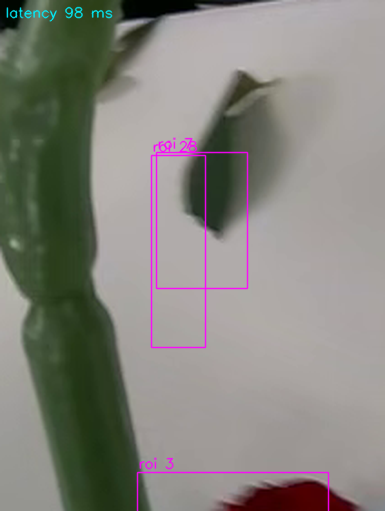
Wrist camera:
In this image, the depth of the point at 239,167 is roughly 17.4 inches.
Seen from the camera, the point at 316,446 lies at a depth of 11.9 inches.
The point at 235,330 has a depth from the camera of 14.7 inches.
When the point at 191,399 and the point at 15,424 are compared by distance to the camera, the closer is the point at 191,399.
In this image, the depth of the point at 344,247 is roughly 13.8 inches.
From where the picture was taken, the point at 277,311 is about 14.2 inches away.
